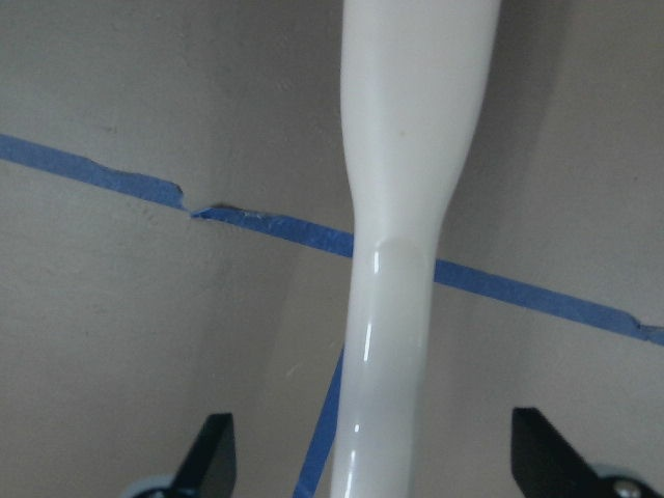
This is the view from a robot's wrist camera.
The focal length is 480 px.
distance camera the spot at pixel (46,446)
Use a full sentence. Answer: In camera coordinates, the spot at pixel (46,446) has a depth of 9.3 inches.
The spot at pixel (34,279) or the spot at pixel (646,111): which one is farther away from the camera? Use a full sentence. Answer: Between the spot at pixel (34,279) and the spot at pixel (646,111), the more distant from the lens is the spot at pixel (34,279).
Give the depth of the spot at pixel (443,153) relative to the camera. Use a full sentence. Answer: In this image, the depth of the spot at pixel (443,153) is roughly 5.0 inches.
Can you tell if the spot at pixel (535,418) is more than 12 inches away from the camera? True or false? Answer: false
